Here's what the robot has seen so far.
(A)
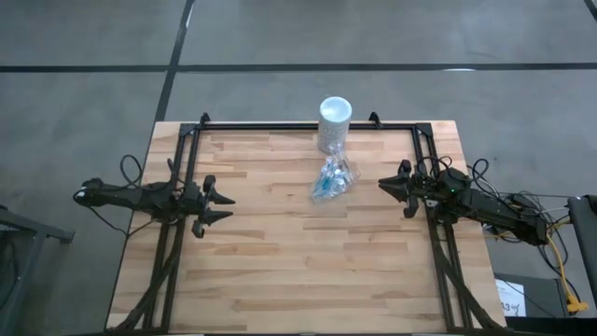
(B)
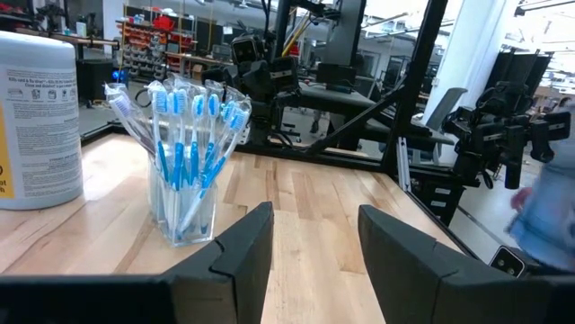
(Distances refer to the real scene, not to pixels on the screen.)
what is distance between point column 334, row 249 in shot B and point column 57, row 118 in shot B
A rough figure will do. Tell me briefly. Around 343 mm, point to point.
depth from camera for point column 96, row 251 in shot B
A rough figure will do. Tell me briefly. About 288 mm.
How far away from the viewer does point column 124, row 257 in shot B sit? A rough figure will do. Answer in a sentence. Point column 124, row 257 in shot B sits about 287 mm away.
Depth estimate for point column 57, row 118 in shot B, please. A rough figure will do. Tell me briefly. Estimated at 311 mm.
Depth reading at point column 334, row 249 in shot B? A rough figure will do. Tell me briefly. Approximately 351 mm.
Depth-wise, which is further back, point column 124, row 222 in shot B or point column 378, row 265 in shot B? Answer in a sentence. Point column 124, row 222 in shot B is the farther one.
